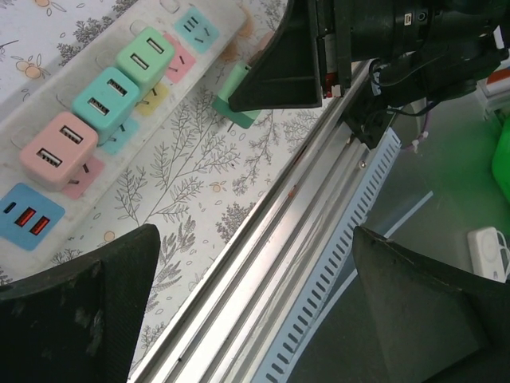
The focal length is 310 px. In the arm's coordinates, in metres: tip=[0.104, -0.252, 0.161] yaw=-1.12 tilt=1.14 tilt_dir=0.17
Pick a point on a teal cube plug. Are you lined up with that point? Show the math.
Teal cube plug: pixel (144, 60)
Spot straight below the gripper: (166, 240)
Error right in the picture ≈ -0.045 m
Error up in the picture ≈ 0.116 m
Picture right, in the arm's axes = (cos(yaw), sin(yaw)) = (cos(-1.12), sin(-1.12)) = (0.436, -0.900)
Picture up, in the arm's axes = (-sin(yaw), cos(yaw)) = (0.900, 0.436)
Move = error right · picture right + error up · picture up = -0.045 · (0.436, -0.900) + 0.116 · (0.900, 0.436) = (0.085, 0.091) m
Goal = tip + move = (0.104, -0.252) + (0.085, 0.091) = (0.189, -0.161) m
Length of the move = √(0.085² + 0.091²) = 0.125 m
Lined up (within 0.02 m)? 0.125 ≥ 0.02, so no
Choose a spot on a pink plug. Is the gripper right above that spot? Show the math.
Pink plug: pixel (60, 149)
Spot straight below the gripper: (166, 240)
Error right in the picture ≈ -0.086 m
Error up in the picture ≈ 0.047 m
Picture right, in the arm's axes = (cos(yaw), sin(yaw)) = (cos(-1.12), sin(-1.12)) = (0.436, -0.900)
Picture up, in the arm's axes = (-sin(yaw), cos(yaw)) = (0.900, 0.436)
Move = error right · picture right + error up · picture up = -0.086 · (0.436, -0.900) + 0.047 · (0.900, 0.436) = (0.005, 0.098) m
Goal = tip + move = (0.104, -0.252) + (0.005, 0.098) = (0.109, -0.154) m
Length of the move = √(0.005² + 0.098²) = 0.098 m
Lined up (within 0.02 m)? 0.098 ≥ 0.02, so no
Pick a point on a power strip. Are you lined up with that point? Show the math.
Power strip: pixel (167, 16)
Spot straight below the gripper: (166, 240)
Error right in the picture ≈ -0.022 m
Error up in the picture ≈ 0.192 m
Picture right, in the arm's axes = (cos(yaw), sin(yaw)) = (cos(-1.12), sin(-1.12)) = (0.436, -0.900)
Picture up, in the arm's axes = (-sin(yaw), cos(yaw)) = (0.900, 0.436)
Move = error right · picture right + error up · picture up = -0.022 · (0.436, -0.900) + 0.192 · (0.900, 0.436) = (0.163, 0.104) m
Goal = tip + move = (0.104, -0.252) + (0.163, 0.104) = (0.267, -0.148) m
Length of the move = √(0.163² + 0.104²) = 0.193 m
Lined up (within 0.02 m)? 0.193 ≥ 0.02, so no
